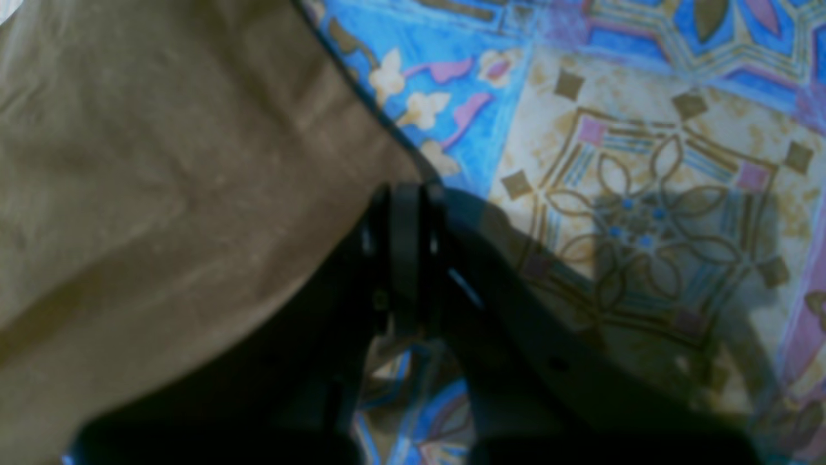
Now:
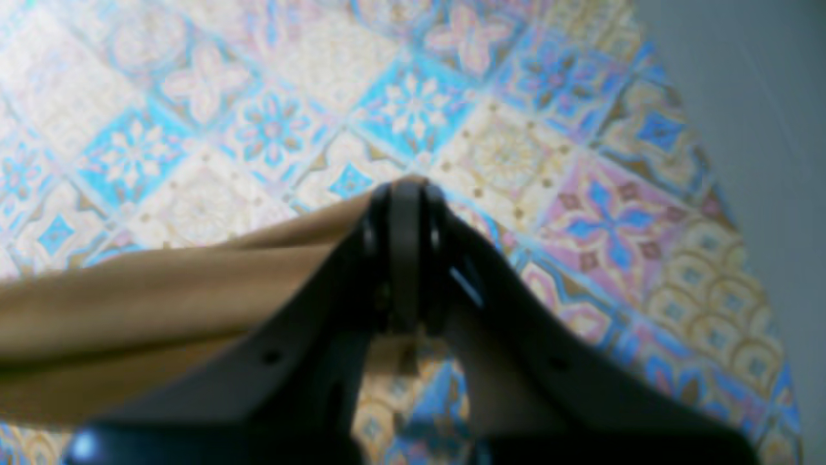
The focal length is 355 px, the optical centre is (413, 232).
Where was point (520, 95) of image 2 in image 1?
out of view
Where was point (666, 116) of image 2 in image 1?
out of view
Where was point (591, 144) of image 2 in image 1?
out of view
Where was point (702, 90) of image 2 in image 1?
out of view
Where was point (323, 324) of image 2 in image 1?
on the gripper
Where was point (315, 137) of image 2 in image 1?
out of view
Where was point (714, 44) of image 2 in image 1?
out of view
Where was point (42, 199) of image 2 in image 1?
out of view
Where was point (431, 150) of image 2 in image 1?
out of view
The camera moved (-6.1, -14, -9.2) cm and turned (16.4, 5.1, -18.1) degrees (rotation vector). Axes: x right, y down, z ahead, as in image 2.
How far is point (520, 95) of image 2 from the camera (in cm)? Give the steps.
In image 1: out of view, so can't triangulate
Depth ~ 29.9 cm
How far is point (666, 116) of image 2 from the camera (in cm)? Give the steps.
In image 1: out of view, so can't triangulate
Depth ~ 28.2 cm
